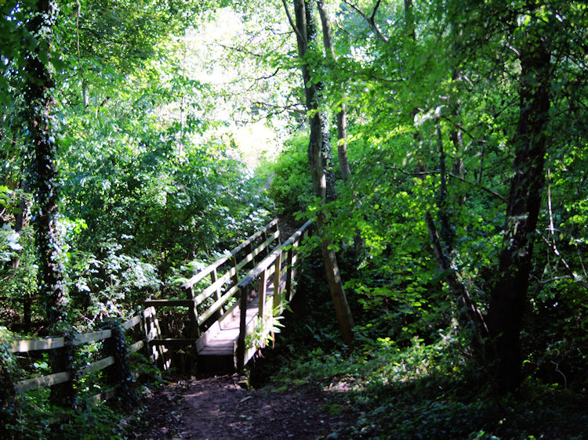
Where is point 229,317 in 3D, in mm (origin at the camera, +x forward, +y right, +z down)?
(9094, -1256, 1896)

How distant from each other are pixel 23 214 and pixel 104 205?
1.64 metres

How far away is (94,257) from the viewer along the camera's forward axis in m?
7.98

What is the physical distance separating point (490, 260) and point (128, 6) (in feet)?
41.6

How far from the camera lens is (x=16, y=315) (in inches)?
400

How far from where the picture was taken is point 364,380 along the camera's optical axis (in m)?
6.98

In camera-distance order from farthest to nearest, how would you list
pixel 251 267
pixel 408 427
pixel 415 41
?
pixel 251 267
pixel 415 41
pixel 408 427

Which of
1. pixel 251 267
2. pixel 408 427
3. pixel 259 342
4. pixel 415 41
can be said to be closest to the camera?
pixel 408 427

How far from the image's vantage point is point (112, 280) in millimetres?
9086

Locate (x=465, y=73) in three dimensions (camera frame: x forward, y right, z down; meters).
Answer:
(4.56, 1.67, -1.43)

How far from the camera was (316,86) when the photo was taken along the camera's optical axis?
11203mm

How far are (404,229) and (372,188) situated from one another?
901 mm

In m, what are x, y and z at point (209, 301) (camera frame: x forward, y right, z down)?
(9.22, -1.66, 1.60)

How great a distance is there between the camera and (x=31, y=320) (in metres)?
10.1

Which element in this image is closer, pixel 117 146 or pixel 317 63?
pixel 317 63

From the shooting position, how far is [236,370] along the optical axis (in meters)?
7.68

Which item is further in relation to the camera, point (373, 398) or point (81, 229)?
point (81, 229)

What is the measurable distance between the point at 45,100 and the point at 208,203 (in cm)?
530

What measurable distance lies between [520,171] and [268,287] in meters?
7.60

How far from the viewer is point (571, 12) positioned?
11.1 feet

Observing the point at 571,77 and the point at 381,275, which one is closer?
the point at 571,77

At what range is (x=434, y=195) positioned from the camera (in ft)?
17.9

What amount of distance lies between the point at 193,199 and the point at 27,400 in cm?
658
